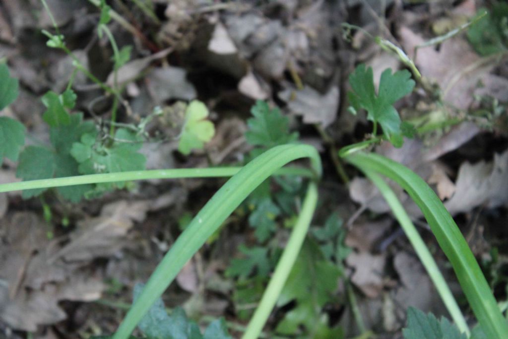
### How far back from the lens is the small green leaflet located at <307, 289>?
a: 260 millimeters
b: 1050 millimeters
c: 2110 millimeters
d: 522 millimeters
a

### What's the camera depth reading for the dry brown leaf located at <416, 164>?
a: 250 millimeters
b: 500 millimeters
a

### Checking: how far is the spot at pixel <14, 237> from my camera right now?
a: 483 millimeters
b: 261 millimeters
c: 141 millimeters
b

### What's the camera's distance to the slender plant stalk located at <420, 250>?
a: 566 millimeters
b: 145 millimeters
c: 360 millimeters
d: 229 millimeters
d

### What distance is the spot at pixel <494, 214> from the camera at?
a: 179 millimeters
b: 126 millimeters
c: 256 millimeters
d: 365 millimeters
c

